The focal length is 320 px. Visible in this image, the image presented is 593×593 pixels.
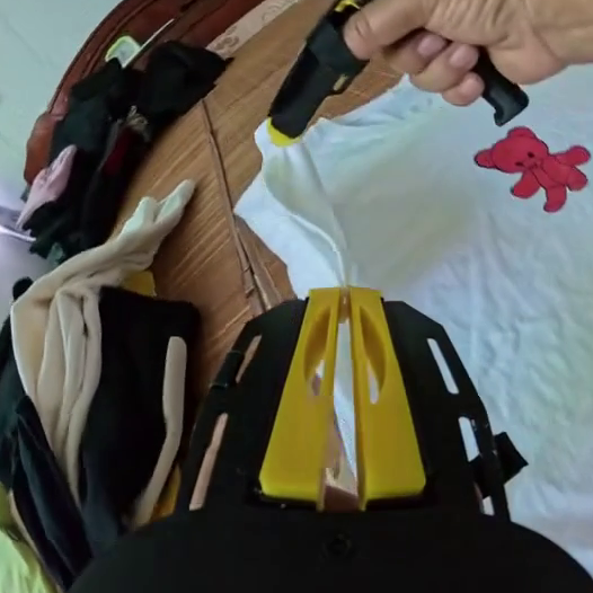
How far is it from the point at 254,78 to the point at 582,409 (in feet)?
3.87

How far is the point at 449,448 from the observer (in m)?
0.06

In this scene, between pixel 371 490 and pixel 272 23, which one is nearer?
pixel 371 490

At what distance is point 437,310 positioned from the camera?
0.26m

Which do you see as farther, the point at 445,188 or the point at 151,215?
the point at 151,215

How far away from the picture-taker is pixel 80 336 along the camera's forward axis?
1.313 feet

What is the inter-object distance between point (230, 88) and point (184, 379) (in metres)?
1.09

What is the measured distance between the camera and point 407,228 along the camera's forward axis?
312 mm

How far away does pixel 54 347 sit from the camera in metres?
0.37

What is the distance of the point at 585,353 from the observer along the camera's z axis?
166 mm

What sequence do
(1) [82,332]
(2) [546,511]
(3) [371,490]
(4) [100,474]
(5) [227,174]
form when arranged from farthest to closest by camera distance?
(5) [227,174] → (1) [82,332] → (4) [100,474] → (2) [546,511] → (3) [371,490]

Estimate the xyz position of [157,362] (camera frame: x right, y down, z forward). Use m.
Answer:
(-0.187, 0.086, 0.401)

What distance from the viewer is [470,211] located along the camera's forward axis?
27.6 centimetres

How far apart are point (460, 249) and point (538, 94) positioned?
263 mm

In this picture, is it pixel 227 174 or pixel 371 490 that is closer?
pixel 371 490

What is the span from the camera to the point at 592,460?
0.13 metres

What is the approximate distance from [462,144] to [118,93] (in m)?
1.60

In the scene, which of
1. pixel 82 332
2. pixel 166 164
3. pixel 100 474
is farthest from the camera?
pixel 166 164

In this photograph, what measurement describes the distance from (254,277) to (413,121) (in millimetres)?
310

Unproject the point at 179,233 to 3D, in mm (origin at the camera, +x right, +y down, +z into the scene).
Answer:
(-247, -130, 643)

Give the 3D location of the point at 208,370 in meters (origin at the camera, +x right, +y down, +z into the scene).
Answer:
(-0.118, 0.096, 0.409)

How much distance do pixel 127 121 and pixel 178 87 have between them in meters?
0.30

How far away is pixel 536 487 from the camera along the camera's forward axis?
0.487ft
